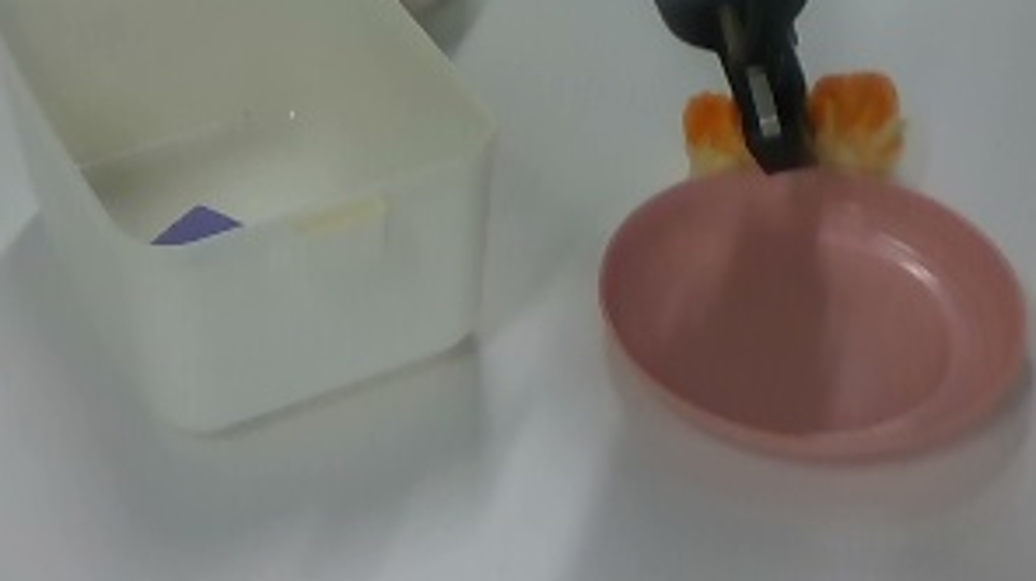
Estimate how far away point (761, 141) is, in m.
1.000
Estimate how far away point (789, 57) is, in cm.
101.8
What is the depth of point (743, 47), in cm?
98.2
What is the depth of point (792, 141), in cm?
99.8
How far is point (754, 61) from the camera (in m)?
0.990
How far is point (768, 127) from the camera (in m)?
0.999
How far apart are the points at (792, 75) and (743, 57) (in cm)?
5.2
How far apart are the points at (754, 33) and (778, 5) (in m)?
0.017
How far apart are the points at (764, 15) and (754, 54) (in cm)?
2.5
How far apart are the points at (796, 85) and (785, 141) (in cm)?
4.7
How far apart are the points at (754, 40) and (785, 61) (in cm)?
4.8
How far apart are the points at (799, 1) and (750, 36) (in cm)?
2.8
